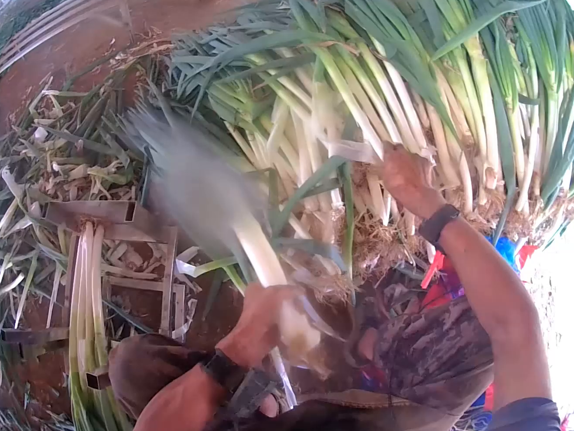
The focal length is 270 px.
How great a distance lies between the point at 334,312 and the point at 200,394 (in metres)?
0.501

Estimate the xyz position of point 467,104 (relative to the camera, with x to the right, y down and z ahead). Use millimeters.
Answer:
(428, -275, 496)

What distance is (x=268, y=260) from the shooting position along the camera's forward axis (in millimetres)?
435

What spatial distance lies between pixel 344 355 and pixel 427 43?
868mm

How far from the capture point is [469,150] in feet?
1.728

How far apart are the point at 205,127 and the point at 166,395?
0.711 metres

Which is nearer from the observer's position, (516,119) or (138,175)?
(516,119)

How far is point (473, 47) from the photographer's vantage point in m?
0.422

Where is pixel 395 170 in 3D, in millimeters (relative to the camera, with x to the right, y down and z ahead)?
(171, -72, 397)

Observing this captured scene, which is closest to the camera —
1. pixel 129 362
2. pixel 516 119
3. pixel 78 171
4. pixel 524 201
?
pixel 129 362

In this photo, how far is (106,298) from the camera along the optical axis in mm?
675

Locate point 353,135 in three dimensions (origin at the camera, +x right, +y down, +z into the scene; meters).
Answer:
(0.146, -0.178, 0.566)

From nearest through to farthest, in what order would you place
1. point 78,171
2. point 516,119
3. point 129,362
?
point 129,362
point 516,119
point 78,171

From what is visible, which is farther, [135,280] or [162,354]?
[135,280]

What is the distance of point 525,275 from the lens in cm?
80.6

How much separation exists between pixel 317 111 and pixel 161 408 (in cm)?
59.4

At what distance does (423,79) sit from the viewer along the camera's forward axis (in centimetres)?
49.2

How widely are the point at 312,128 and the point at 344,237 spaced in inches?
9.81

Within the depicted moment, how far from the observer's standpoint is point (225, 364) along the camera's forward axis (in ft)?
0.937

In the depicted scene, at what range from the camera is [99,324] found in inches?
18.88

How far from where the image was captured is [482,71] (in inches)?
17.03

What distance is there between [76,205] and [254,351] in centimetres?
64.7

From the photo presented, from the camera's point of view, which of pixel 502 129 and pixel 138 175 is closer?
pixel 502 129
